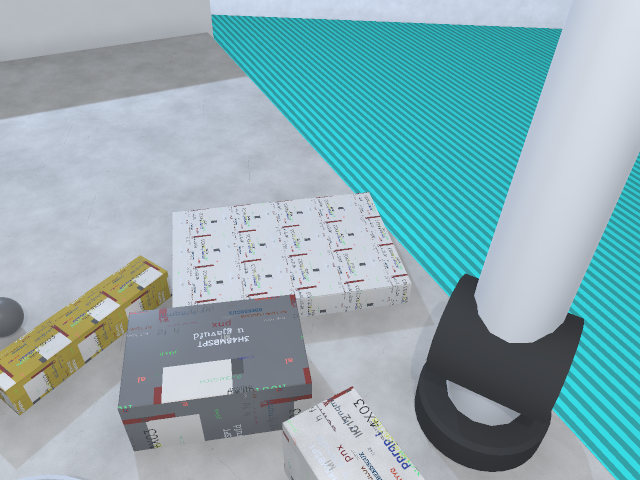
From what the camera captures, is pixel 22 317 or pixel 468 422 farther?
pixel 22 317

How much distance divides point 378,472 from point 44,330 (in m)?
0.332

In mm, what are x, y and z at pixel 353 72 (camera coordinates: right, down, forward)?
(159, -796, 2589)

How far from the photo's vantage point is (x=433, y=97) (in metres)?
2.406

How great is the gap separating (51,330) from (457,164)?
170.5cm

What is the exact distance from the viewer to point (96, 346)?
20.68 inches

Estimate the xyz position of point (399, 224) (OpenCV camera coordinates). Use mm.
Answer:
(251, -49, 1717)

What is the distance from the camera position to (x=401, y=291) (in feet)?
1.902

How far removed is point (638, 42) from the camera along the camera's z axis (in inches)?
11.29

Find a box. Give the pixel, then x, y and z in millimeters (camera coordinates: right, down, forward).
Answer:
[213, 371], at (-87, 107, 443)

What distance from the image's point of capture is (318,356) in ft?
1.760

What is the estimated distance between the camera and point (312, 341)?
0.550 meters

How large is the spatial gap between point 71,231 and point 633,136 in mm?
606

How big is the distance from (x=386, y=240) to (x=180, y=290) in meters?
0.236

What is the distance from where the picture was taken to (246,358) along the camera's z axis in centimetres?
45.3

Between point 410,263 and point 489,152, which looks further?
point 489,152

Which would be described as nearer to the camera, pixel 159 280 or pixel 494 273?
pixel 494 273

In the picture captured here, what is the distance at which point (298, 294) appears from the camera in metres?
0.560
